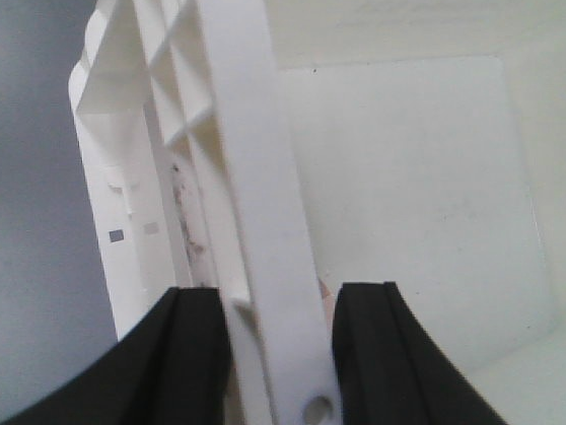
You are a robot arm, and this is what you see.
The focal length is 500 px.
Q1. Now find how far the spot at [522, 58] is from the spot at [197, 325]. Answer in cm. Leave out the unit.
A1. 40.2

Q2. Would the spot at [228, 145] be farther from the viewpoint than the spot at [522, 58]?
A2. no

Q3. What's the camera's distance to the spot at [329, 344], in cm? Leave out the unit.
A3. 9.7

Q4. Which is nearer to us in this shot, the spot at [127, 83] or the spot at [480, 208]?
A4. spot at [127, 83]

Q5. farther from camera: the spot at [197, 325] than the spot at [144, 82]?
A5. no

